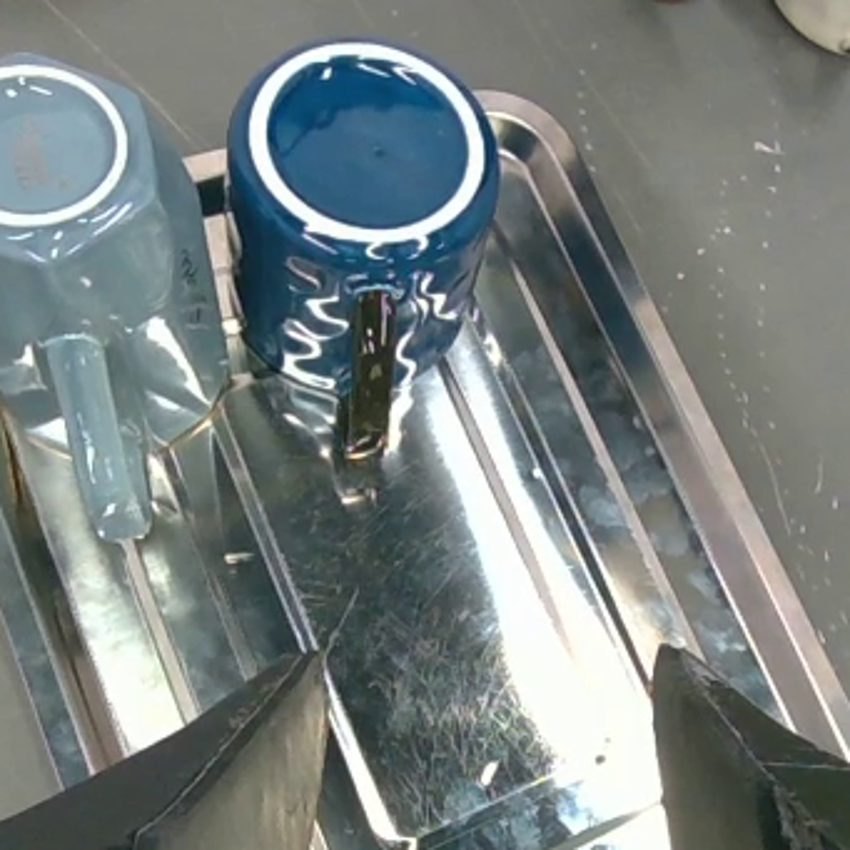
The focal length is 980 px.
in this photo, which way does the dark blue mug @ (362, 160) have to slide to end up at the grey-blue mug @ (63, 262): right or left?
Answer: left
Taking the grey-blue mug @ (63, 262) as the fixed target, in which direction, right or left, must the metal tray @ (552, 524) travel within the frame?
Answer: left
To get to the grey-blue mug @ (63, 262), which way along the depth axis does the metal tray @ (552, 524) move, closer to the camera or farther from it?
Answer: closer
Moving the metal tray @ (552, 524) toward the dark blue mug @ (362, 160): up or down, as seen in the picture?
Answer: up
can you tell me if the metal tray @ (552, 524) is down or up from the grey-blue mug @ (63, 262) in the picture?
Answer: down
